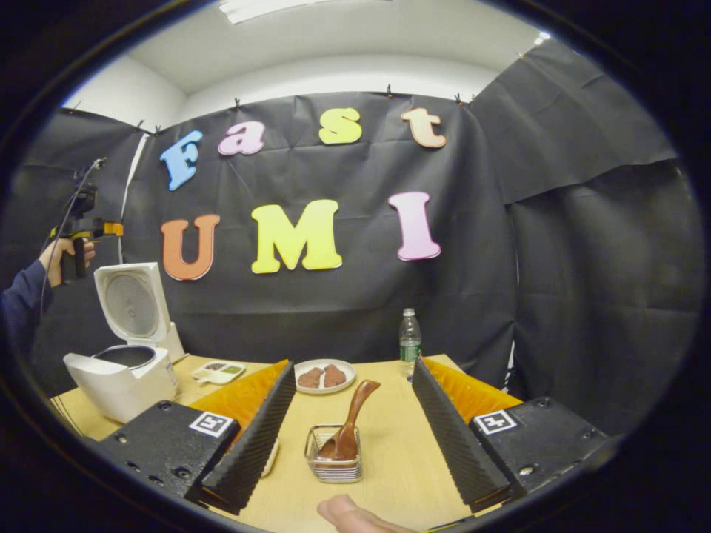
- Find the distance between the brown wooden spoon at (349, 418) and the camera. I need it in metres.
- 0.31 m
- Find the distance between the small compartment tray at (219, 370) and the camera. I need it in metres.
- 0.65 m
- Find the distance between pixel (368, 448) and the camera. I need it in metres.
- 0.32 m
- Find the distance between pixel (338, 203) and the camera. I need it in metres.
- 0.95 m
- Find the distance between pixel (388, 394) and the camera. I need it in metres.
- 0.54 m
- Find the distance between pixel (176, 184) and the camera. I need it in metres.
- 0.84 m
